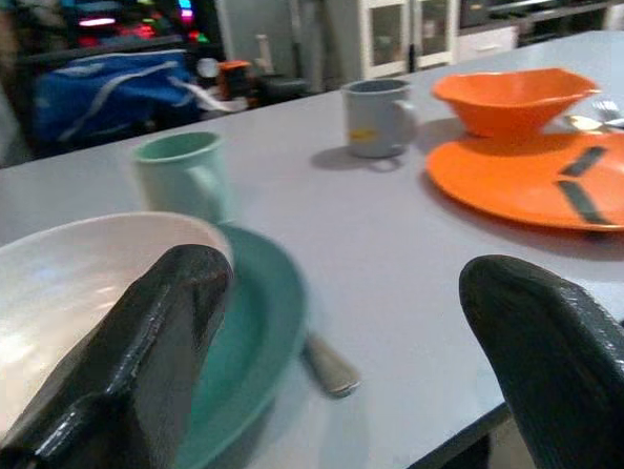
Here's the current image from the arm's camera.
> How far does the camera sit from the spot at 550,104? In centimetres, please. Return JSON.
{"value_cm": 44.1}
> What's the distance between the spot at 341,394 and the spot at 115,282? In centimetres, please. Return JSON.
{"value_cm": 15.0}
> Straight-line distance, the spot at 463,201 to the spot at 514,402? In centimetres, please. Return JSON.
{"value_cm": 29.8}
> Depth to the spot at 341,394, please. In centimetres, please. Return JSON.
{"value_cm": 21.9}
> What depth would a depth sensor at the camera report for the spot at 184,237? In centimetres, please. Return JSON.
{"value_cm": 24.9}
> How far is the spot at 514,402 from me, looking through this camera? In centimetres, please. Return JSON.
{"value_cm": 8.3}
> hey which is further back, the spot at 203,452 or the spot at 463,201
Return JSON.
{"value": "spot at 463,201"}
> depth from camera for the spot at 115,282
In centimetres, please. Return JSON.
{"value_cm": 25.9}
